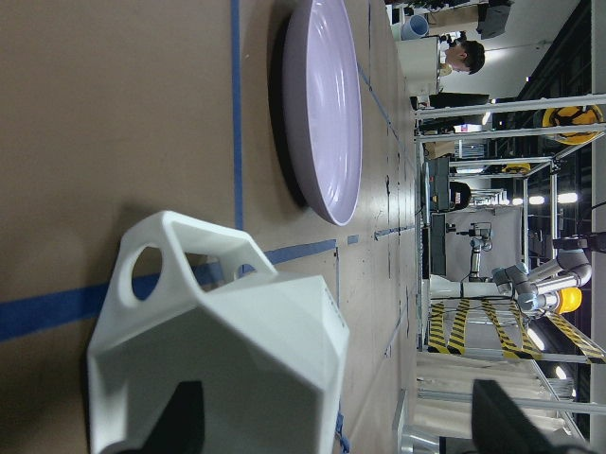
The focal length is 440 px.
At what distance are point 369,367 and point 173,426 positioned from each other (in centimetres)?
58.8

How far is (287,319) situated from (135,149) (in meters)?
0.085

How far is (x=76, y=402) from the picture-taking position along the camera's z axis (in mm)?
137

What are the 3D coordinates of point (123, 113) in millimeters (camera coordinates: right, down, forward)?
(-67, -41, 159)

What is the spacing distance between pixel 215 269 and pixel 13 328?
10.7 centimetres

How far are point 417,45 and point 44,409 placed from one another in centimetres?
143.9

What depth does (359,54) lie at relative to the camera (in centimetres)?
61.5

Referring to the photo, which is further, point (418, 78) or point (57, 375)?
point (418, 78)

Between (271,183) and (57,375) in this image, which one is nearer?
(57,375)

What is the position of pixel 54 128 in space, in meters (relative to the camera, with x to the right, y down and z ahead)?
(-0.075, -0.029, 0.130)

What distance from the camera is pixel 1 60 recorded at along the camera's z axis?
115 millimetres

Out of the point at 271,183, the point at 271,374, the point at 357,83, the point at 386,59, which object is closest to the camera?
the point at 271,374

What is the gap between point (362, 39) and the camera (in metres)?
0.642

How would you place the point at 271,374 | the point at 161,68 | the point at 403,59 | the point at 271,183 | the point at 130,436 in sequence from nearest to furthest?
the point at 271,374 < the point at 130,436 < the point at 161,68 < the point at 271,183 < the point at 403,59

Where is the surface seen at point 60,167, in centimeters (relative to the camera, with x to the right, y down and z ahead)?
(-7.5, -1.8, 13.2)

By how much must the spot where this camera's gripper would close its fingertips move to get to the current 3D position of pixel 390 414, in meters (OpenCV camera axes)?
(0.163, 0.337, 0.756)

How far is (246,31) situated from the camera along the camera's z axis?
10.21 inches

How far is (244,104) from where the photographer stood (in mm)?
256

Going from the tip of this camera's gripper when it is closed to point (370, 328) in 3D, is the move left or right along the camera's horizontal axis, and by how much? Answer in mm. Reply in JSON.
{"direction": "right", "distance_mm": 87}

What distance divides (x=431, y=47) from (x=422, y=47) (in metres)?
0.026

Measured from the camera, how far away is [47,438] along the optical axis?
127 millimetres

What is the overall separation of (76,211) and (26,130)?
0.028m

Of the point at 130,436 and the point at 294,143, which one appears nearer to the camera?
the point at 130,436

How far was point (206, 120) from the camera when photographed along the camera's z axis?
0.703 ft

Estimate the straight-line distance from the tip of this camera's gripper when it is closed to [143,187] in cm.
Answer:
10.5

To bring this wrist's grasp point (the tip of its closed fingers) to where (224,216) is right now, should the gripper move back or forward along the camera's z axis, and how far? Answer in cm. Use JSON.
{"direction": "forward", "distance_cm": 7.1}

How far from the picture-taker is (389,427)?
0.914 metres
